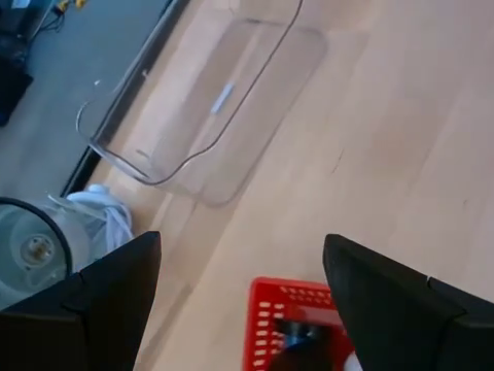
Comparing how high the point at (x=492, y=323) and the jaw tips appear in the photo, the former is lower.
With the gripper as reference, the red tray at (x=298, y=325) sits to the right.
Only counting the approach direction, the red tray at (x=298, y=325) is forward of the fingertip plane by 10 cm.
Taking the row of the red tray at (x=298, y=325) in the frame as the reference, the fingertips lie above it.
